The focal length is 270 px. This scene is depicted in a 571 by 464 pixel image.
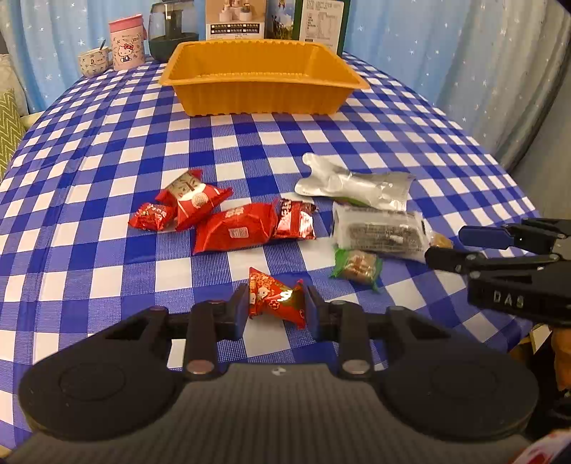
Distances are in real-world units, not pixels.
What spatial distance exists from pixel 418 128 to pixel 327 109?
0.165 m

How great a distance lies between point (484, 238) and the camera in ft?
0.586

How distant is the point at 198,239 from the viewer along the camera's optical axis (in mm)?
190

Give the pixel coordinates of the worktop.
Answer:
[107, 143]

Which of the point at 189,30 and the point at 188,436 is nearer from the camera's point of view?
the point at 188,436

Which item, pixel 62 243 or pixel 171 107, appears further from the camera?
pixel 171 107

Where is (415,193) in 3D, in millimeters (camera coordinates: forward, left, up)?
(267, -153, 36)

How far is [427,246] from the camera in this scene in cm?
20.3

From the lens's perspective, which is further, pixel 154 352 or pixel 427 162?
pixel 427 162

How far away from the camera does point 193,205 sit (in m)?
0.192

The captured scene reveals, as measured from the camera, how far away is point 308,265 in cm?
19.9

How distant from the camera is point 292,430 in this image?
0.041m

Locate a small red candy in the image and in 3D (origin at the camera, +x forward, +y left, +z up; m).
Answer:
(277,298), at (0.160, 0.001, -0.044)

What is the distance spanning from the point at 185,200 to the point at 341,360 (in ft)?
0.540

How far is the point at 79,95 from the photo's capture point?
15.59 inches

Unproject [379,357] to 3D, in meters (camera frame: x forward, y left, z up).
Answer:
(0.154, -0.068, -0.089)

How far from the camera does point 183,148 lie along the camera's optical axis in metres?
0.282

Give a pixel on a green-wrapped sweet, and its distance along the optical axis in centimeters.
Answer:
(357,268), 18.5 centimeters

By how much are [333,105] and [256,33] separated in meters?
0.328

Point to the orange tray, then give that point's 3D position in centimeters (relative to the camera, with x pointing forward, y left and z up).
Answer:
[262,77], at (28.2, 1.8, 17.7)

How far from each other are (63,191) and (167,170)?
129mm
